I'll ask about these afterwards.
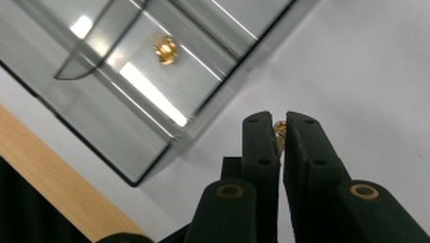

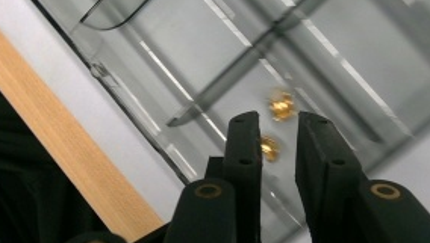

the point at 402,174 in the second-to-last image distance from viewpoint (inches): 6
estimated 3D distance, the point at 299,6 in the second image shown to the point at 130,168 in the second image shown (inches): 4
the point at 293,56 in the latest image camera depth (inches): 6
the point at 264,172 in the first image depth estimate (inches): 3
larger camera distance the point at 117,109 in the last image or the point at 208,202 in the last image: point at 117,109 in the last image
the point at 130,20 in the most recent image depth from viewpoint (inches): 6
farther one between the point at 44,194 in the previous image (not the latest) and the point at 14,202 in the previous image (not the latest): point at 14,202 in the previous image (not the latest)
